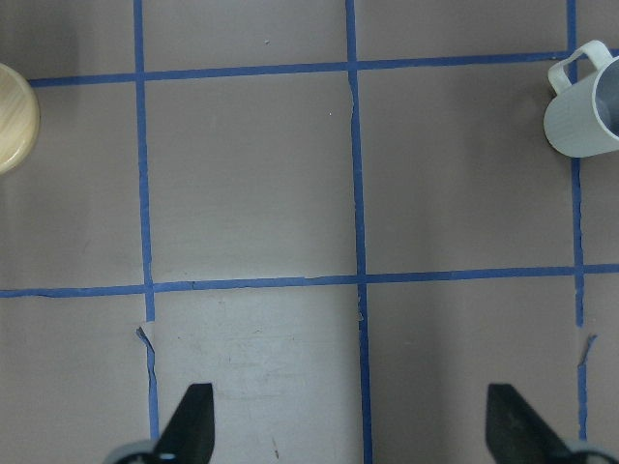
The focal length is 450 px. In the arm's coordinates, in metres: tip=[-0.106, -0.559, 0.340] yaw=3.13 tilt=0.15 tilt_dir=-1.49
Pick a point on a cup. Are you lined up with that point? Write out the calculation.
Cup: pixel (581, 118)
Where the gripper would land: (330, 297)
Gap right in the picture ≈ 0.238 m
Gap up in the picture ≈ 0.170 m
Picture right, in the arm's axes = (cos(yaw), sin(yaw)) = (cos(3.13), sin(3.13)) = (-1.000, 0.012)
Picture up, in the arm's axes = (-sin(yaw), cos(yaw)) = (-0.012, -1.000)
Move = gap right * picture right + gap up * picture up = 0.238 * (-1.000, 0.012) + 0.170 * (-0.012, -1.000) = (-0.240, -0.167) m
Target = tip + move = (-0.106, -0.559) + (-0.240, -0.167) = (-0.346, -0.726) m
Distance to move = sqrt((-0.240)^2 + (-0.167)^2) = 0.292 m
Lined up (within 0.02 m)? 0.292 >= 0.02, so no
